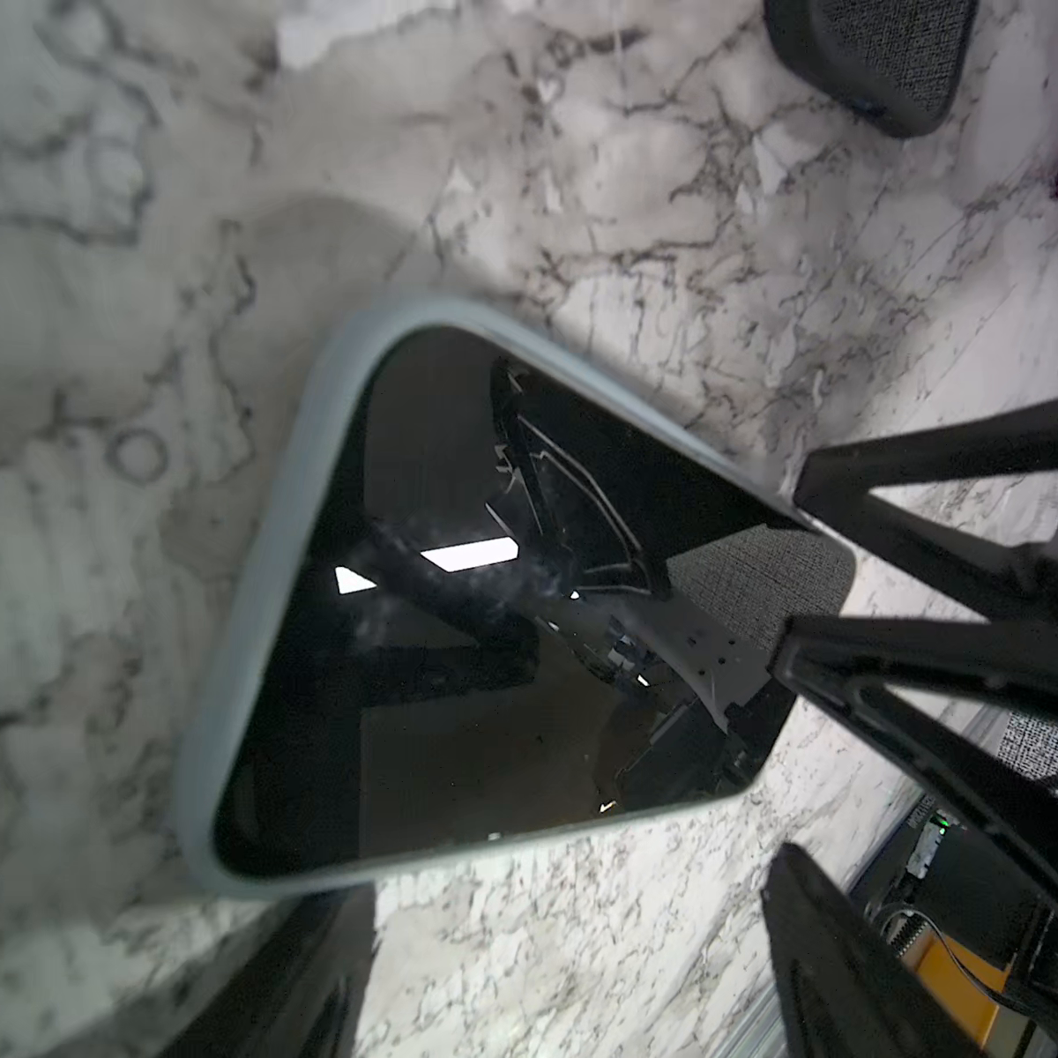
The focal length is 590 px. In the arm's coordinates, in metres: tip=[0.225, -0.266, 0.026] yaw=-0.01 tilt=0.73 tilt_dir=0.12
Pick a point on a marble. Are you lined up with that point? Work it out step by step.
Marble: pixel (49, 222)
Where the gripper would land if it went straight down: (511, 836)
Gap right in the picture ≈ -0.041 m
Gap up in the picture ≈ 0.087 m
Picture right, in the arm's axes = (cos(yaw), sin(yaw)) = (cos(-0.01), sin(-0.01)) = (1.000, -0.010)
Picture up, in the arm's axes = (-sin(yaw), cos(yaw)) = (0.010, 1.000)
Move = gap right · picture right + gap up · picture up = -0.041 · (1.000, -0.010) + 0.087 · (0.010, 1.000) = (-0.040, 0.087) m
Target = tip + move = (0.225, -0.266) + (-0.040, 0.087) = (0.185, -0.179) m
Distance to move = √((-0.040)² + 0.087²) = 0.096 m
Lined up (within 0.02 m)? 0.096 ≥ 0.02, so no
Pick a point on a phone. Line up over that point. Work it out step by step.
Phone: pixel (519, 592)
Where the gripper would land if it went straight down: (511, 836)
Gap right in the picture ≈ 0.003 m
Gap up in the picture ≈ 0.043 m
Picture right, in the arm's axes = (cos(yaw), sin(yaw)) = (cos(-0.01), sin(-0.01)) = (1.000, -0.010)
Picture up, in the arm's axes = (-sin(yaw), cos(yaw)) = (0.010, 1.000)
Move = gap right · picture right + gap up · picture up = 0.003 · (1.000, -0.010) + 0.043 · (0.010, 1.000) = (0.003, 0.043) m
Target = tip + move = (0.225, -0.266) + (0.003, 0.043) = (0.228, -0.223) m
Distance to move = √(0.003² + 0.043²) = 0.043 m
Already lined up (within 0.02 m)? 0.043 ≥ 0.02, so no
